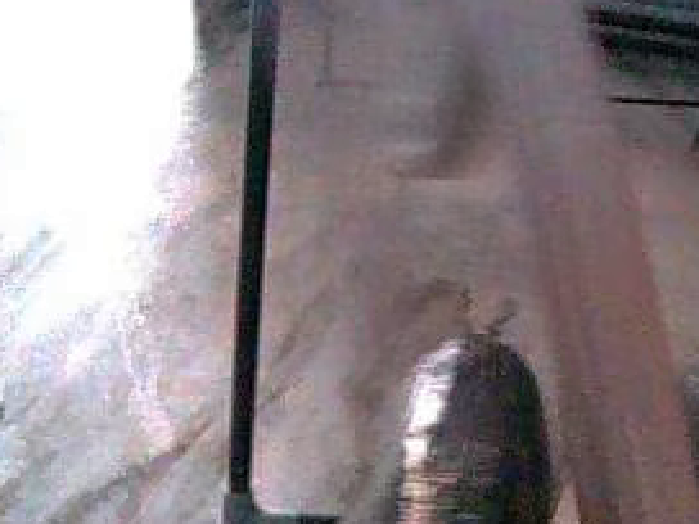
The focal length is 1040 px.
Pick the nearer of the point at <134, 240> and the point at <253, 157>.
The point at <253, 157>.

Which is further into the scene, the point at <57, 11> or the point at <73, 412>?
The point at <57, 11>.

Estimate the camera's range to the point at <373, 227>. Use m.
About 1.041 meters.

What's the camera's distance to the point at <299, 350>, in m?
About 0.923 meters.

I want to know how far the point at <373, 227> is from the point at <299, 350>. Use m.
About 0.176 meters.

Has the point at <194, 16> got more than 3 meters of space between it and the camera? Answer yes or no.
No.

